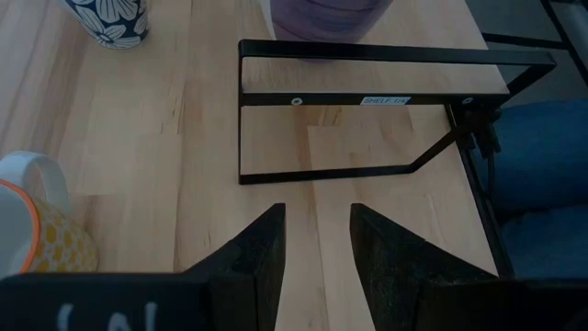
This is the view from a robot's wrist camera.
1. If the coffee mug at (46, 245) slid a bit rightward in the camera's view, would the room between it and the gripper become larger or smaller?
smaller
2. To focus on the blue floral mug at (113, 18) instead of the coffee mug at (46, 245), should a photographer set the lens nearer or farther?
farther
3. If the camera faces along -z, as in OpenGL, which would have the smaller z coordinate, the blue floral mug at (113, 18) or the coffee mug at (46, 245)?
the blue floral mug
